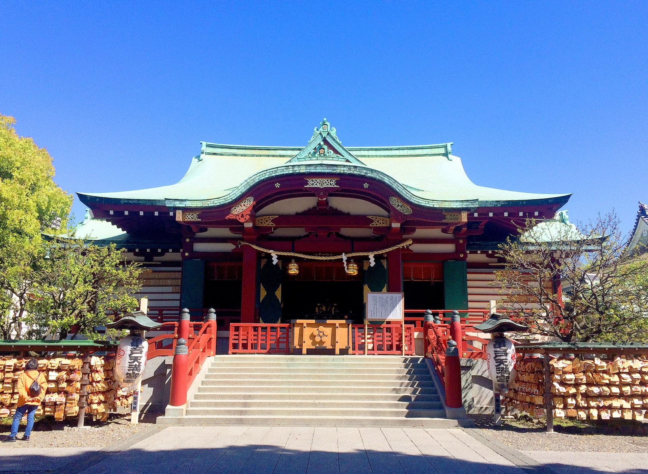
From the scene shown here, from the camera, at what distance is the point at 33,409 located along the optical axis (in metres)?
7.50

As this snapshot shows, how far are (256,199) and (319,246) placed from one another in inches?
101

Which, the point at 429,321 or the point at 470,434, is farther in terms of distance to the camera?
the point at 429,321

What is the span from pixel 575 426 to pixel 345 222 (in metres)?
7.77

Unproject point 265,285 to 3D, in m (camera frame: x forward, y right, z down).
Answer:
(14.39, -1.85, 1.55)

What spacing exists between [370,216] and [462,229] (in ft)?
9.69

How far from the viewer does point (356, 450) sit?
681 cm

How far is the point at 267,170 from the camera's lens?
41.1ft

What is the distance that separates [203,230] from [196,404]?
6618 millimetres

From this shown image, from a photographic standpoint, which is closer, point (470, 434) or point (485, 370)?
point (470, 434)

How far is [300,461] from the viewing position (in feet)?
20.4

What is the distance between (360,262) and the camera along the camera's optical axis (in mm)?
14789

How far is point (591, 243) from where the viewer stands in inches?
452

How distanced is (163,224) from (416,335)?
8931 millimetres

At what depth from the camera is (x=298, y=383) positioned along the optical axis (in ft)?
33.1

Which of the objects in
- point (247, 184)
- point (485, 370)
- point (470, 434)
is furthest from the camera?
point (247, 184)

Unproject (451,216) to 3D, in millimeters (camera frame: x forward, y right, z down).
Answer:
(12969, 3643, -590)

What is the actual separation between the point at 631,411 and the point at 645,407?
0.25 metres

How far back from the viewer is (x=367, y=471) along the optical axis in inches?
227

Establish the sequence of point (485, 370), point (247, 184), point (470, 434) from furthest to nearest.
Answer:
1. point (247, 184)
2. point (485, 370)
3. point (470, 434)

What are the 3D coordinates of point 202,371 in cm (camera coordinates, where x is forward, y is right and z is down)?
(1020, -274, 302)

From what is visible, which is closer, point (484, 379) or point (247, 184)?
point (484, 379)

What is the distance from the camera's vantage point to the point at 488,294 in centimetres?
1512
